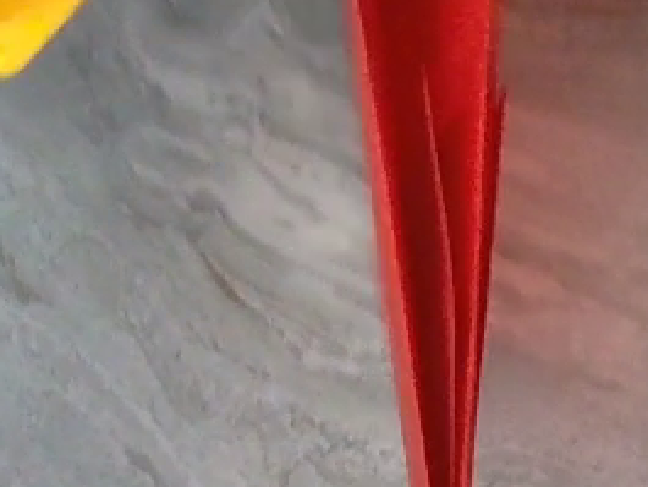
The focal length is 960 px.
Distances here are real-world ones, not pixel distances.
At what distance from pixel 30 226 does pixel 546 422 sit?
181mm

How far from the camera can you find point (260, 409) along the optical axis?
21.9 centimetres

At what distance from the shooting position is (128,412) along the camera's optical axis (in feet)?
0.836

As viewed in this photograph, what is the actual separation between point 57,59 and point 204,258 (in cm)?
8.6

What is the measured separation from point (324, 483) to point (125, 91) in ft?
0.386

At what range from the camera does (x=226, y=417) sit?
227 mm

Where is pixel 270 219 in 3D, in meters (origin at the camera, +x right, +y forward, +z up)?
(-0.012, 0.219, 0.005)

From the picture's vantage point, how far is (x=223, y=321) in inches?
9.01

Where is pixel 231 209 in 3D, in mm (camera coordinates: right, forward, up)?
(-21, 228, 7)

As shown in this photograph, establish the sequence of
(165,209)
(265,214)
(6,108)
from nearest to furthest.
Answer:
(265,214), (165,209), (6,108)

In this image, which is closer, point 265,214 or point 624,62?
point 624,62

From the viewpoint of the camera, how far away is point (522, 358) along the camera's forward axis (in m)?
0.170

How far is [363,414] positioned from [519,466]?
0.129 ft

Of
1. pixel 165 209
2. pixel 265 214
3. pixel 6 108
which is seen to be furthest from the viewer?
pixel 6 108

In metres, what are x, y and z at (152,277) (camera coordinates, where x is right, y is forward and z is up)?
(-0.043, 0.249, -0.009)

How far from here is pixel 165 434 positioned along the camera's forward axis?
0.799ft

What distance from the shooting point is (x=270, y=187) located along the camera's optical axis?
220 millimetres

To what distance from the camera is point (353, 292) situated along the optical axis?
0.200m

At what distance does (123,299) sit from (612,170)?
0.144 meters

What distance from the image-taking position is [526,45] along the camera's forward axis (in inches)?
6.80

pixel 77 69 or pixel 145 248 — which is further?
pixel 77 69

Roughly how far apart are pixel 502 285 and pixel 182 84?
4.21 inches

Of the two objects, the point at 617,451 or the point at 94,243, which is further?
the point at 94,243
